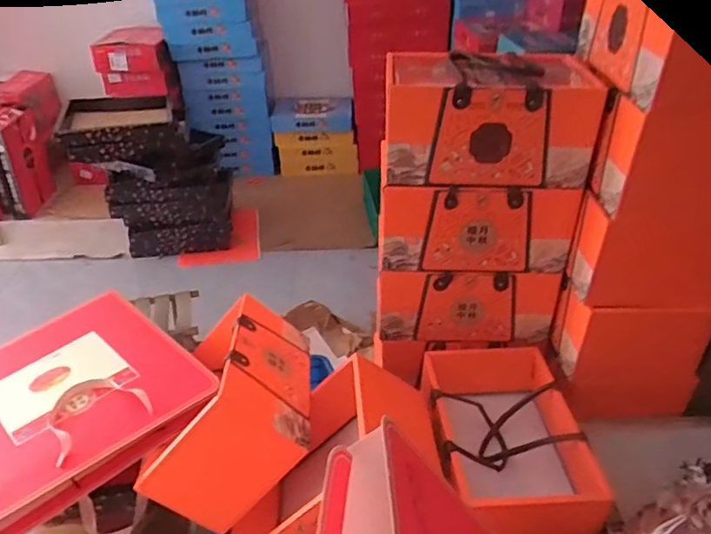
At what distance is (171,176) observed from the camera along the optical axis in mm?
2326

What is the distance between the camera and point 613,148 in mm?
895

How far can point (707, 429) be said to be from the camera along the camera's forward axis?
1.068 meters

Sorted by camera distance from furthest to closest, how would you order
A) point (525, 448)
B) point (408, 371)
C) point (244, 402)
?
point (408, 371), point (525, 448), point (244, 402)

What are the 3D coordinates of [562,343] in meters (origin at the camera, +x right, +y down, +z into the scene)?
(0.397, 0.147, 1.082)

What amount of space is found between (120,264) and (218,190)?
55.0 centimetres

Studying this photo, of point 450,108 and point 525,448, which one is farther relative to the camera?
point 525,448

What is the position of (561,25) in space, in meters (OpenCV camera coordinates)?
(0.803, -0.942, 2.210)

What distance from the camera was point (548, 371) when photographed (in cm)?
116.4

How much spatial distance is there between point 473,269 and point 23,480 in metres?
0.845

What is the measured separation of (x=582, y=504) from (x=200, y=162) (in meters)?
2.013

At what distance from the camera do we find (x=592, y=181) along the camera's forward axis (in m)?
0.965

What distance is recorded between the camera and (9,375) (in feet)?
3.705

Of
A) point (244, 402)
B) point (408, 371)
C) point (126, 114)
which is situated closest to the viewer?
point (244, 402)

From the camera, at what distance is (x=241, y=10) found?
2.630 meters

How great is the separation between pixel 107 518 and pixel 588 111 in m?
1.087

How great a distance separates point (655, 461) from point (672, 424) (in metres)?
0.080

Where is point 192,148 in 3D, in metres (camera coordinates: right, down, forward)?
(-0.696, -0.507, 2.418)

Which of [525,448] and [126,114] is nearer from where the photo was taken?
[525,448]

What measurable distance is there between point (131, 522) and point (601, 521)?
2.646 ft

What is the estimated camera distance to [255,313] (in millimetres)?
1150

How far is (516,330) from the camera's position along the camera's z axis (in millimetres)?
1165
